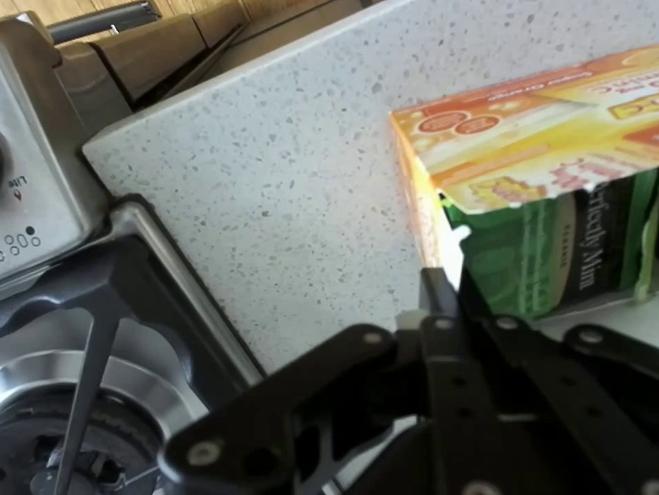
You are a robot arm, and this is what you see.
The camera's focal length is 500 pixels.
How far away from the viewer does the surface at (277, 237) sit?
291 millimeters
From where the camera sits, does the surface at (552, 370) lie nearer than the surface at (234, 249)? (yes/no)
Yes
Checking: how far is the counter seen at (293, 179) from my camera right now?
276 millimeters
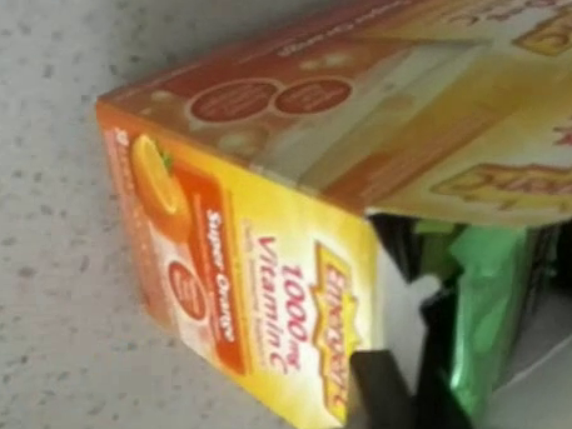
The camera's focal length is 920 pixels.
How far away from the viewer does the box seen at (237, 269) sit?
216 millimeters
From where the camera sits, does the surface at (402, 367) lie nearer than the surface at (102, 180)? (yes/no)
Yes
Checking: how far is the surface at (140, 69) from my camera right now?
269 millimeters
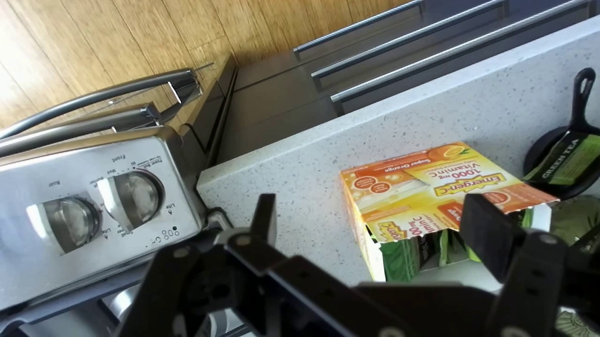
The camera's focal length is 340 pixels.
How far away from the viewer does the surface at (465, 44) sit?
423 millimeters
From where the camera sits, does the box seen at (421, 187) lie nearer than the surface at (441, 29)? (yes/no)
Yes
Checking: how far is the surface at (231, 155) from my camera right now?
460 millimeters
